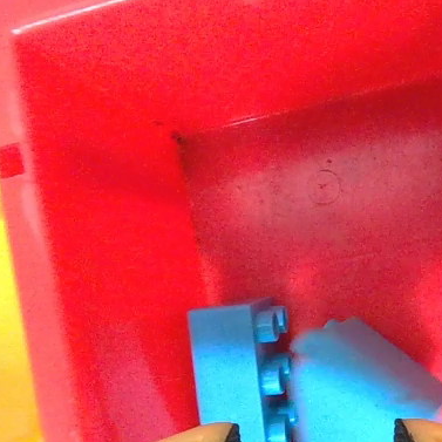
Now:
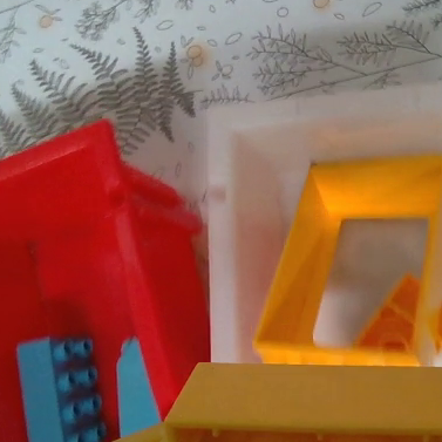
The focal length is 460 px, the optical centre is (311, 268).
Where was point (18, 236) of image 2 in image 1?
[180, 123]
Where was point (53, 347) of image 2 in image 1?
[255, 320]
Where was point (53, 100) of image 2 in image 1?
out of view
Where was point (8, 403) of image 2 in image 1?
[176, 410]
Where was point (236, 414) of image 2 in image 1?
moved
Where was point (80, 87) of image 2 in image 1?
out of view
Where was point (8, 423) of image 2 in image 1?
out of view
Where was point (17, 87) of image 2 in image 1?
out of view
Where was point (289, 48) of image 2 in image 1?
out of view
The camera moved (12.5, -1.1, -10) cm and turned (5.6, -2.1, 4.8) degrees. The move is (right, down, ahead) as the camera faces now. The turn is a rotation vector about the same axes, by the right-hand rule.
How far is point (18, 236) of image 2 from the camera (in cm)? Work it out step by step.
Same point in image 1: (180, 123)
Lens distortion: too large to triangulate
Depth ≈ 25.6 cm
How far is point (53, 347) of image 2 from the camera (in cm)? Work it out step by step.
Same point in image 1: (255, 320)
Lens distortion: small
Corrected for the turn = (255, 320) rotated by (-5.6, 2.1, -4.8) degrees = (278, 370)
Shift in x = 278 − 53 = 225 px
Pixels from centre = 278 − 311 = -33 px
Depth = (focal length × move right − pixels from centre × move ahead) / shift = (460 × 12.5 − (-33) × (-10)) / 225 = (5750 − 330) / 225 = 5420 / 225 = 24.1 cm
